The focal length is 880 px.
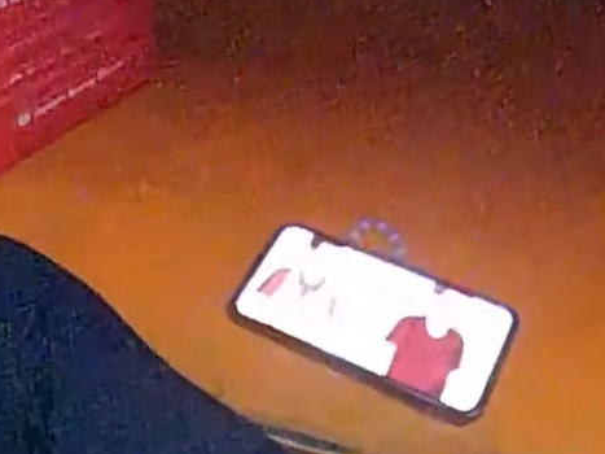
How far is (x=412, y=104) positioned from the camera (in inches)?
23.57

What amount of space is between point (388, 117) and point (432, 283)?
0.427 feet

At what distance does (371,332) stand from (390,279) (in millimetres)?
40

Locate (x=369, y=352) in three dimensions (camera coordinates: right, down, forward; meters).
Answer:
(0.039, 0.073, 0.515)

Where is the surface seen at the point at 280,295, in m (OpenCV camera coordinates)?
(-0.014, 0.042, 0.544)

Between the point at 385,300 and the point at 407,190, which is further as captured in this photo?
the point at 407,190

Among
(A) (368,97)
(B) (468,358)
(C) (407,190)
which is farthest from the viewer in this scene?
(C) (407,190)

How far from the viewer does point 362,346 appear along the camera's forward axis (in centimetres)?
51.7

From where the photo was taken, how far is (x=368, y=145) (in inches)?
24.58

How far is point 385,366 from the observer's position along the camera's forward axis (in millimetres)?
511

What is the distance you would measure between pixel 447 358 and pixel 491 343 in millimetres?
27

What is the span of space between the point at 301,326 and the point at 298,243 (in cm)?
5.8

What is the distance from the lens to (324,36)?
1.782 ft

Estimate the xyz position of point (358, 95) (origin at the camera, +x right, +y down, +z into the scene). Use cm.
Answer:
(3.8, -8.9, 59.0)

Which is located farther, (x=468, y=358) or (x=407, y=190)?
(x=407, y=190)

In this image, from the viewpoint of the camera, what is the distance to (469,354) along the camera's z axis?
1.682 feet

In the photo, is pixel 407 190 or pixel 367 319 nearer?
pixel 367 319

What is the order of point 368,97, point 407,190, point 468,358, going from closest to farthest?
point 468,358
point 368,97
point 407,190

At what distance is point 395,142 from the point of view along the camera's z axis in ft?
2.041

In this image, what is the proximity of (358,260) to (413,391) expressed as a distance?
9.2cm

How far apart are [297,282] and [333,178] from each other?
0.405 ft

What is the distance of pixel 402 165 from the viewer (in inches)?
25.06

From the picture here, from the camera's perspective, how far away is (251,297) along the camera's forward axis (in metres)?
0.538
